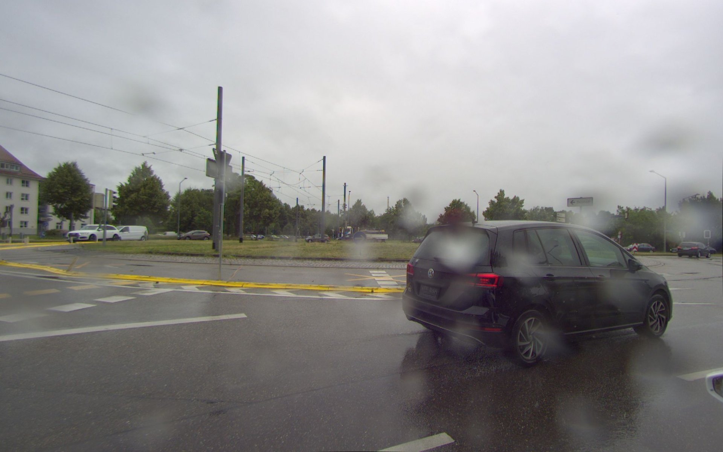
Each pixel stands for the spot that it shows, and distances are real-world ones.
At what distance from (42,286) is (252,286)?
405cm

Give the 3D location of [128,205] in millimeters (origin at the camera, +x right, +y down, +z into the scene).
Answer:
(-36135, -3449, 56931)

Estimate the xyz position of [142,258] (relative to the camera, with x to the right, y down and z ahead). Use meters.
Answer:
(-8.06, 1.03, 13.47)

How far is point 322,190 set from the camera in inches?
1475

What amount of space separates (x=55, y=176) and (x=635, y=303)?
72753mm

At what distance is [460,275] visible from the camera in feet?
12.2

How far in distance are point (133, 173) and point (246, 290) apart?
205 feet

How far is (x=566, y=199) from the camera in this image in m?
20.9

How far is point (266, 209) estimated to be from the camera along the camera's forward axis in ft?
233

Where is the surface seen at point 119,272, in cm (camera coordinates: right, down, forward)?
(-616, 106, 931)

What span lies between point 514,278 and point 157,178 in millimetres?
67545

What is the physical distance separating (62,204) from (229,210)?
1015 inches

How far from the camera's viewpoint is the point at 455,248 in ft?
12.8

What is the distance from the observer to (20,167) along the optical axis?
75.7 metres

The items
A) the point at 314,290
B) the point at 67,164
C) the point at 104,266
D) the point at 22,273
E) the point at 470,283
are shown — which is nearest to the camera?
the point at 470,283

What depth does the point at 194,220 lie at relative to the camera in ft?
239

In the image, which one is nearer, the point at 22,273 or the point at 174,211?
the point at 22,273

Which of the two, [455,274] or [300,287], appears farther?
[300,287]

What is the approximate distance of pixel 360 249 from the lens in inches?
719

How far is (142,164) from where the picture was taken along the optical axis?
5949 cm

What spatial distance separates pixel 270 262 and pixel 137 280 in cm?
478

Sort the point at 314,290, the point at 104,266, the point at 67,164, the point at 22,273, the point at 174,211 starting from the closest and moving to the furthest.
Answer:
the point at 314,290 → the point at 22,273 → the point at 104,266 → the point at 67,164 → the point at 174,211

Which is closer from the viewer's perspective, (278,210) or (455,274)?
(455,274)
